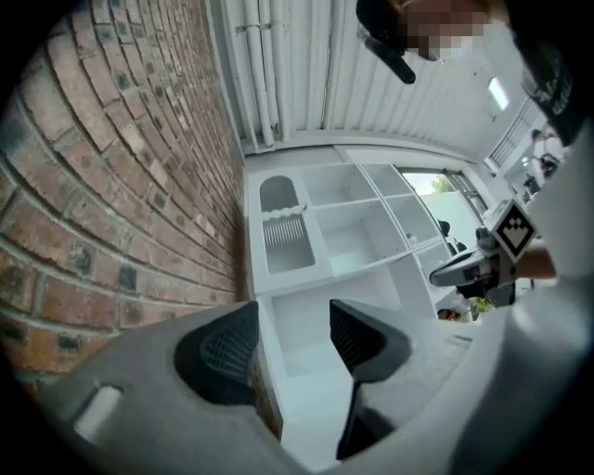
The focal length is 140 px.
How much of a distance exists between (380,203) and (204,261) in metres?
0.83

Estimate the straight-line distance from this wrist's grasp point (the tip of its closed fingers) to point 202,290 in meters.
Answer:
0.39

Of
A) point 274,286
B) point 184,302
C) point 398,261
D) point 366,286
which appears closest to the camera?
point 184,302

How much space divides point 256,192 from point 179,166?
399 millimetres

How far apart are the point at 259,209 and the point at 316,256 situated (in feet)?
1.11

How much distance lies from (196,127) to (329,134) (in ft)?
4.81

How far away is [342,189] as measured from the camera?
3.284 feet

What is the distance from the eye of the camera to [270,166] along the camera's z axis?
1319 millimetres

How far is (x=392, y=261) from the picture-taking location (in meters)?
0.57

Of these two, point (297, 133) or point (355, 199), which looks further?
point (297, 133)

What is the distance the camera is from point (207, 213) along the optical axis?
1.555ft

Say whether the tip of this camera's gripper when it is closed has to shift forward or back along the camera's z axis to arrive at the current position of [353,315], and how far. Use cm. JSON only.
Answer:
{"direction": "back", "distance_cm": 4.8}

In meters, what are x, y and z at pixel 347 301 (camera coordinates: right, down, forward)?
(0.033, 0.044, 0.082)

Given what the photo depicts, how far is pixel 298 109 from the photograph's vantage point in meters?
1.22

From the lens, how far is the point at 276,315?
0.71 m

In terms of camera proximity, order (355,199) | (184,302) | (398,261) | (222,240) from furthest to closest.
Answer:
(355,199)
(398,261)
(222,240)
(184,302)

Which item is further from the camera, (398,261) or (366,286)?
(366,286)

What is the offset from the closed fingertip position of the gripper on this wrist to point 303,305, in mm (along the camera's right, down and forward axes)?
(40, 354, 629)

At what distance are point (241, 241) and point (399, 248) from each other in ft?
2.92

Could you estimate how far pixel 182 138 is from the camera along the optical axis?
12.49 inches

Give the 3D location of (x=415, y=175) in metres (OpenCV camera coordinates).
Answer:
(2.052, -0.996, 1.865)

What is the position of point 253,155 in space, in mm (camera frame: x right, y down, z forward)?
(-466, -881, 1418)

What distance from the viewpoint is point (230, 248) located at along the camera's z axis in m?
0.65

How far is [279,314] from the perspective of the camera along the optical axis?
0.71 m

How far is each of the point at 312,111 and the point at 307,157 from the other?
1.818 feet

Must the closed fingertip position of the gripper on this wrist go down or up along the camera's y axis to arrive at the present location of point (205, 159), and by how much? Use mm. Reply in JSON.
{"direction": "up", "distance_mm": 364}

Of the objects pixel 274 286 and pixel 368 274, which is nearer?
pixel 274 286
